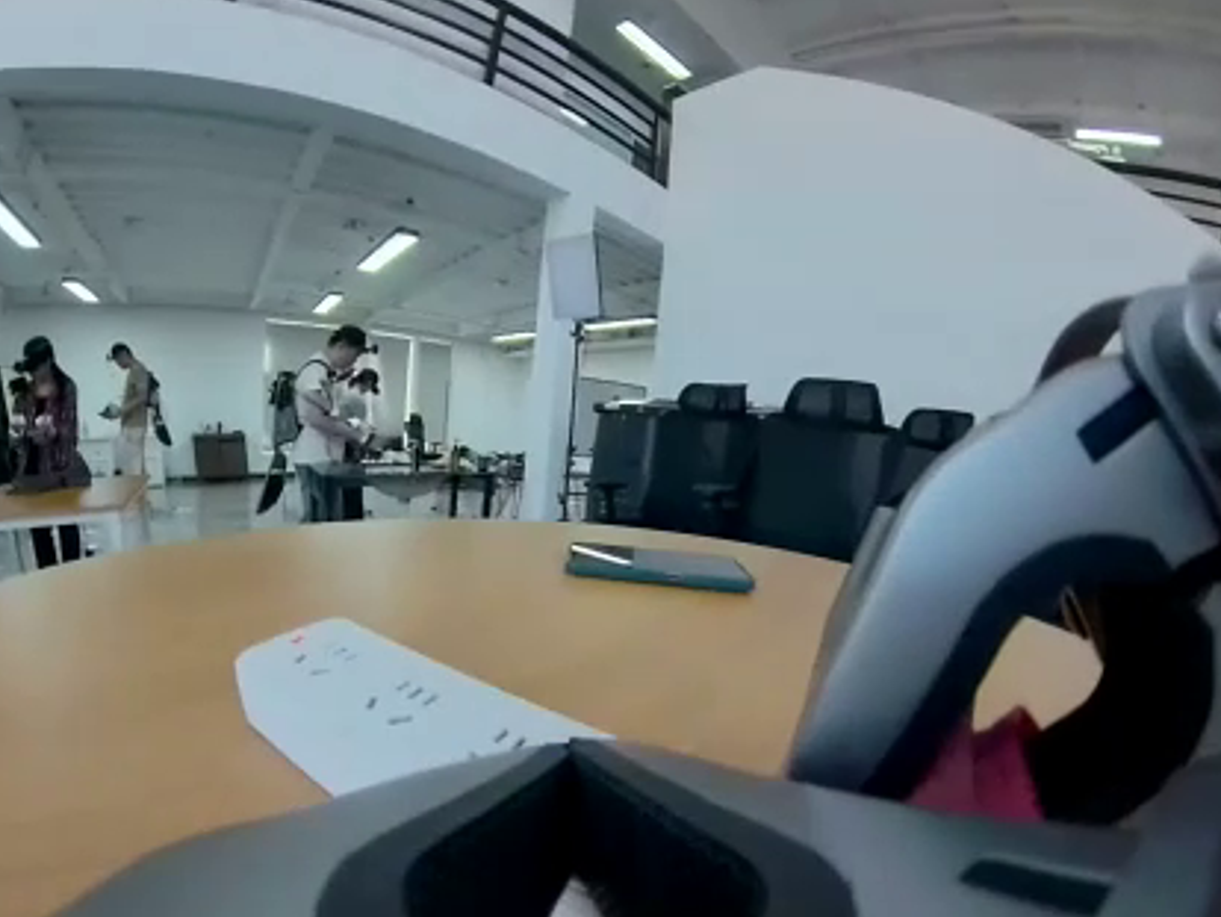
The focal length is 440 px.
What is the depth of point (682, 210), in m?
3.123
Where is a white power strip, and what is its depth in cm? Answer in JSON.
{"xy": [402, 703], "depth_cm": 15.0}
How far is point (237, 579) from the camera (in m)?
0.285
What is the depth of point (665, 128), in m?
3.284
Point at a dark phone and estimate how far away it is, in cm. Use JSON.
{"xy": [659, 564], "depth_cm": 40.7}
